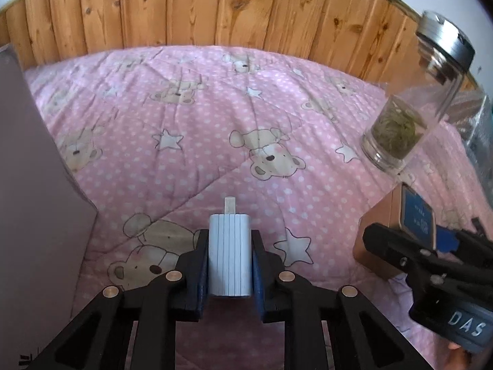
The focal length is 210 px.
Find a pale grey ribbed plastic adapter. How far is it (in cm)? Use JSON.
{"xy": [230, 256], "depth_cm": 9.7}
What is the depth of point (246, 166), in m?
0.16
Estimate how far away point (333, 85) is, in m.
0.29
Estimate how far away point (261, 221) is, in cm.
13.8
